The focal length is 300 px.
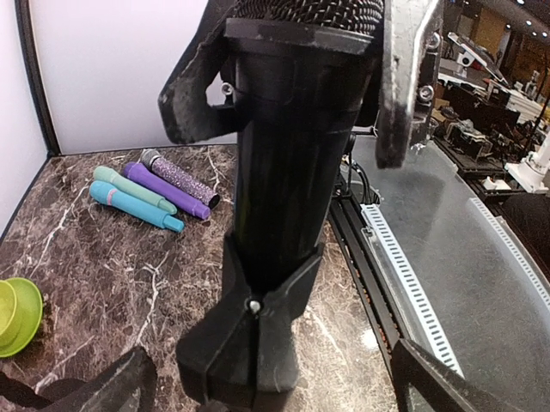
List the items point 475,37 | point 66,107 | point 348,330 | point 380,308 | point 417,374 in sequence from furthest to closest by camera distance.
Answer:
point 475,37 > point 66,107 > point 380,308 > point 348,330 > point 417,374

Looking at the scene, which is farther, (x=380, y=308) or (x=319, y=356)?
(x=380, y=308)

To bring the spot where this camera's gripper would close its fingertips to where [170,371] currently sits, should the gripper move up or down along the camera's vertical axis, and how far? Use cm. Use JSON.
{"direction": "down", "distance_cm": 16.6}

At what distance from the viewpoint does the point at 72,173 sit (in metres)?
0.63

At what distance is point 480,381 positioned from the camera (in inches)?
12.98

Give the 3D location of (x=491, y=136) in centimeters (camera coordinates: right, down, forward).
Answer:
(261.1, -83.1, 268.5)

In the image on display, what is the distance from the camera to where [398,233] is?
57.0cm

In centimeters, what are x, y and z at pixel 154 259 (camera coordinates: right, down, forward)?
(-19.5, 9.0, 47.5)

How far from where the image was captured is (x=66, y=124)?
2.305ft

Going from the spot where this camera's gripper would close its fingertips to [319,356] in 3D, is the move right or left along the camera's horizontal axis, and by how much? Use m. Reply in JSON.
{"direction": "right", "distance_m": 0.070}

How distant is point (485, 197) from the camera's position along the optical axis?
27.24 inches

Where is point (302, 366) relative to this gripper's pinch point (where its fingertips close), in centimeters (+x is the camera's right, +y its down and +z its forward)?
(4.6, 16.6, 27.2)

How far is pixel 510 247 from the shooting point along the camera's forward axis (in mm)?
563

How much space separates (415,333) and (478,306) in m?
0.17

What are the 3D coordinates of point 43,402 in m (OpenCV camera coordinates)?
(-0.246, 0.213, 0.207)

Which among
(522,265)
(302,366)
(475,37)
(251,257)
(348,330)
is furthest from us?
(475,37)

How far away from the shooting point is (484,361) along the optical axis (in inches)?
13.99

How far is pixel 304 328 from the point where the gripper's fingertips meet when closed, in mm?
345

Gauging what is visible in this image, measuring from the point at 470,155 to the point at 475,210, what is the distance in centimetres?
258.4

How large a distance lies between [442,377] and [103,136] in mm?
910

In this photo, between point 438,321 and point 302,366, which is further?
point 438,321

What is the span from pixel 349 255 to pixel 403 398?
0.46 m

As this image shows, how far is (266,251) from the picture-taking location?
0.414ft

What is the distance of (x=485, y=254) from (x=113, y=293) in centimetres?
75.7

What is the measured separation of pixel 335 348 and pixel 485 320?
0.31m

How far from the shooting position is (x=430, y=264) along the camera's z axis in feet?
1.68

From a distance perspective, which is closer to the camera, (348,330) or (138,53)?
(348,330)
